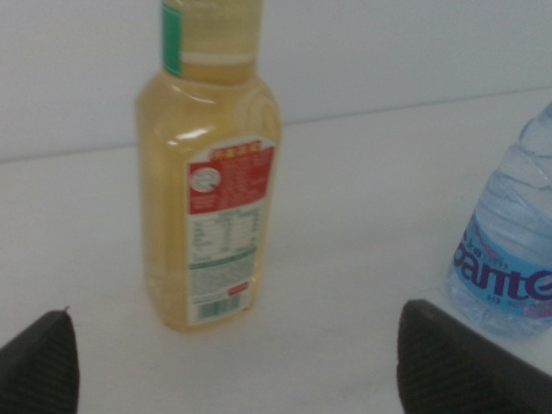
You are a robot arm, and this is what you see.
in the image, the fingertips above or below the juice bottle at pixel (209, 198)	Below.
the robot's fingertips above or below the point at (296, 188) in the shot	Below.
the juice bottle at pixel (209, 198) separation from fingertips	4.7 in.
